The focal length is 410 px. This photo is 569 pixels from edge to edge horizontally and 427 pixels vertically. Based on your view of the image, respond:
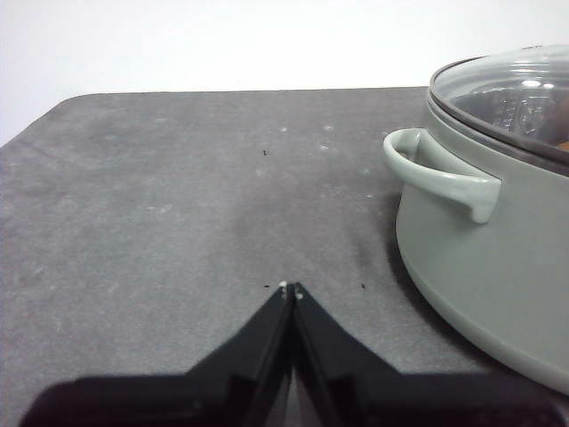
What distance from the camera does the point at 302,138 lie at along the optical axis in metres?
0.550

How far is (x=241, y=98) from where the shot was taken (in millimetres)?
700

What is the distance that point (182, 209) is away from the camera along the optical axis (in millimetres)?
400

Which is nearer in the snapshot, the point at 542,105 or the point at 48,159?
the point at 542,105

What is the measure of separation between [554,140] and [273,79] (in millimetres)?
515

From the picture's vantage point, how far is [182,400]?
53 mm

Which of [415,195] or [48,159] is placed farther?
[48,159]

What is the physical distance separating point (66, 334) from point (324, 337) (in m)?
0.242

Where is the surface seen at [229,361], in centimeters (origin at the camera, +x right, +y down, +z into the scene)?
(-1.1, 3.0, 8.3)

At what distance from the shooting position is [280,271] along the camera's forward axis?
0.323 m

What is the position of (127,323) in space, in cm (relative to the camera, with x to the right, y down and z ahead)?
(-10.7, 7.5, 27.9)

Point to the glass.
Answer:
[562,143]

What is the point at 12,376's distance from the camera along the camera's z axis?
0.807 feet

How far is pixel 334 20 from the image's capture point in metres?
0.687

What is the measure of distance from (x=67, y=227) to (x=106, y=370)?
176 millimetres

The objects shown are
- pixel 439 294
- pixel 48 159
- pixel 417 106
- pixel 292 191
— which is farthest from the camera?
pixel 417 106

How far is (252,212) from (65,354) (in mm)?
195

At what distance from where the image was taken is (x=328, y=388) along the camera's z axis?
7.3 cm
